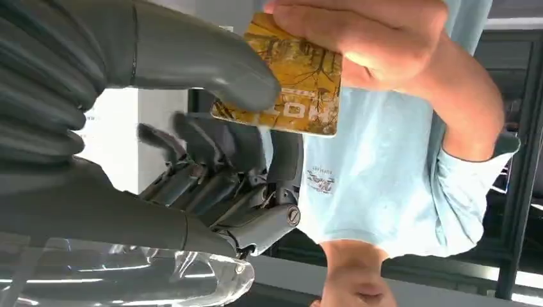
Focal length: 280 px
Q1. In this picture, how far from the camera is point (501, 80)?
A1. 3.39 m

